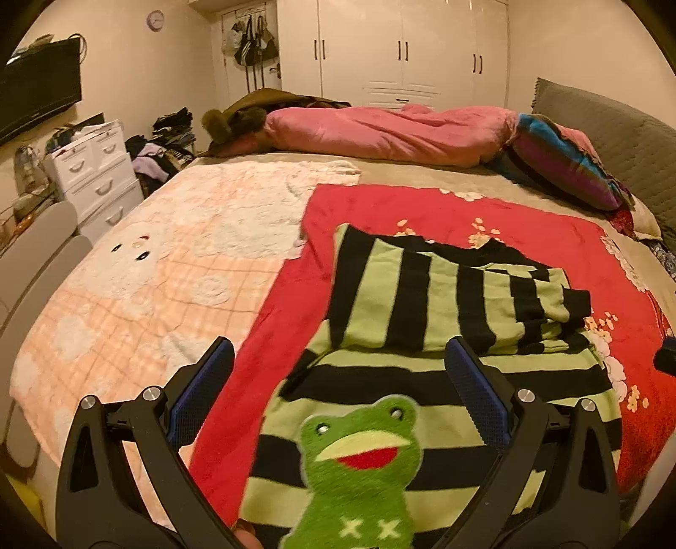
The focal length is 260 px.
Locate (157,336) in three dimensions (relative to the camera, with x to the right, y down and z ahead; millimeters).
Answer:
(-243, 92, 282)

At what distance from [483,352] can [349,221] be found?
12.01 inches

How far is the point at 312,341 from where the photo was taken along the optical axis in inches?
10.16

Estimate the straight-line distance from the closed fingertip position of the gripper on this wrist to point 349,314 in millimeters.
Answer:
151

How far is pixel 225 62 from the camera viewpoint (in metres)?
2.219

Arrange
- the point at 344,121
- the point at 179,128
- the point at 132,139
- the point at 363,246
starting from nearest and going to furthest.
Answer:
the point at 363,246 < the point at 344,121 < the point at 132,139 < the point at 179,128

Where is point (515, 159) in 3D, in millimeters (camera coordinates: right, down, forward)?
(613, -376, 685)

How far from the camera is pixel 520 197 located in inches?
24.77

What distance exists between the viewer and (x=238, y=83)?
2441 mm

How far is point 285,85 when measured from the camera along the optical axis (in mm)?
2077

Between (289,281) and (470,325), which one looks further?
(289,281)

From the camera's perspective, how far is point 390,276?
315mm

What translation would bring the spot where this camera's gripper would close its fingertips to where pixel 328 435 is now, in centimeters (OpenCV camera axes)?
(-0.7, 10.2, 5.1)

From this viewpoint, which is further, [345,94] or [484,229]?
[345,94]

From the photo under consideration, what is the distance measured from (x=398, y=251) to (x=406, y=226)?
12.4 centimetres

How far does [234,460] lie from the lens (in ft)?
0.550

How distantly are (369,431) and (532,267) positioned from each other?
1.236ft

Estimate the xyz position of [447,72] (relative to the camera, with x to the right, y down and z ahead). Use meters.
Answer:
(1.098, -1.957, 1.865)

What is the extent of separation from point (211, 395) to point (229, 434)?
0.152 meters

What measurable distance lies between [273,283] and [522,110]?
307.8 cm

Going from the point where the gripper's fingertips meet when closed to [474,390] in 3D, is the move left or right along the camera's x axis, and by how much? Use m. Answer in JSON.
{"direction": "right", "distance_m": 0.050}

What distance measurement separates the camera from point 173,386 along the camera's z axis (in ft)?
0.226

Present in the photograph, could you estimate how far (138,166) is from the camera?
1.173m

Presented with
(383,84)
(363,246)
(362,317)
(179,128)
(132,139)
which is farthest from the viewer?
(383,84)

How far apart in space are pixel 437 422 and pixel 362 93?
8.791 feet

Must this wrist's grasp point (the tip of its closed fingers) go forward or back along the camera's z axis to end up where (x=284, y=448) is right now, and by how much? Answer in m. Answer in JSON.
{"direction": "forward", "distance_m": 0.042}

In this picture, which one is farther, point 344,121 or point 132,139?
point 132,139
